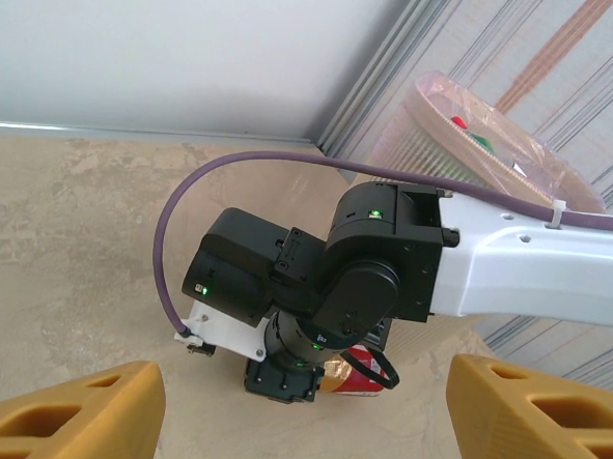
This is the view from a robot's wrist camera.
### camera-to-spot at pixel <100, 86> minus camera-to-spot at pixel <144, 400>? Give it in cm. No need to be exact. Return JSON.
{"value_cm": 52}

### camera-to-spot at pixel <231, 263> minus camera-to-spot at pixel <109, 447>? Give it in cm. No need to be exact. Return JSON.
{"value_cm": 20}

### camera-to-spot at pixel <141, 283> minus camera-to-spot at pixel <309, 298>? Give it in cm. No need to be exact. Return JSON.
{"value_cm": 18}

